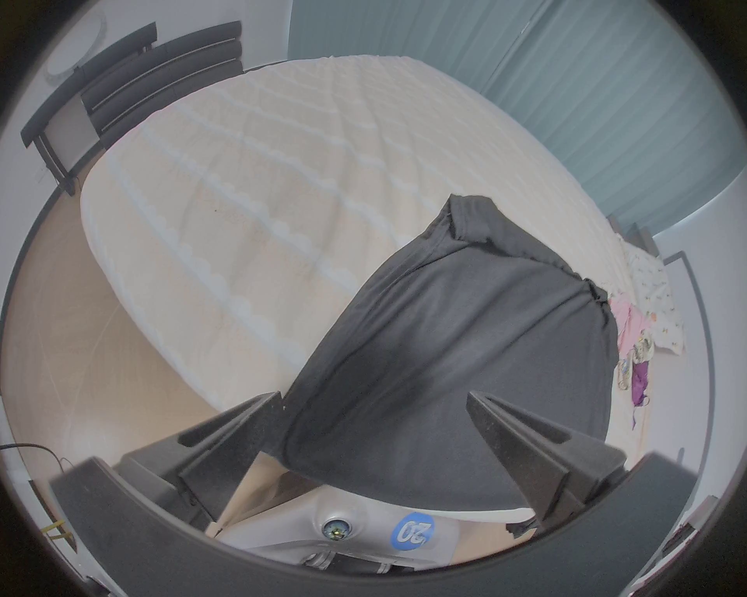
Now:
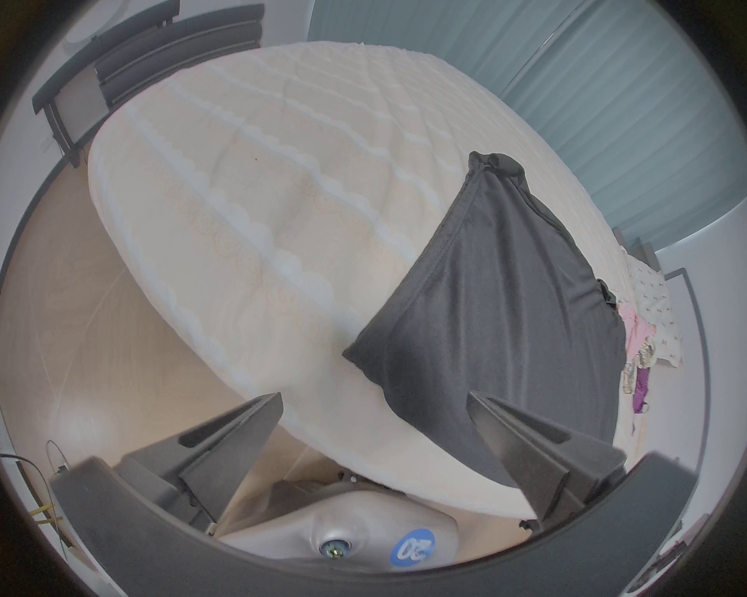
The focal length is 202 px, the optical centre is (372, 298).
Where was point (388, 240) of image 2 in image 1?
[329, 275]
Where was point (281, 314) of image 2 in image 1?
[239, 350]
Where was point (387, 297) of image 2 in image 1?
[327, 330]
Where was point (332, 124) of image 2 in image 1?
[284, 161]
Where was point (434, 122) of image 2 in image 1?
[395, 137]
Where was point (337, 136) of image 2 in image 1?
[288, 173]
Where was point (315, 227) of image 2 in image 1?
[263, 272]
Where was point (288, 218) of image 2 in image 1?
[241, 266]
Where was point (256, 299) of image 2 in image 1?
[220, 338]
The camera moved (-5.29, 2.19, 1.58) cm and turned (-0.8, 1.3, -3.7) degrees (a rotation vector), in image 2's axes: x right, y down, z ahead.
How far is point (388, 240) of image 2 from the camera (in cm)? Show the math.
Same point in image 1: (329, 275)
Lens distortion: small
Without the rotation = (329, 275) rotated by (0.8, -1.3, 3.7) degrees = (326, 269)
Disparity in x = 326 - 388 = -62 px
Pixels from centre = 326 - 372 = -46 px
Depth = (focal length * move right - pixels from centre * move ahead) / disparity = (202 * (-5.29) - (-46) * 1.58) / (-62) = (-1068.58 - (-72.68)) / (-62) = -995.9 / (-62) = 16.1 cm
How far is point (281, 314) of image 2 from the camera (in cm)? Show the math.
Same point in image 1: (239, 350)
Lens distortion: too large to triangulate
Depth by eye ~ 12.0 cm
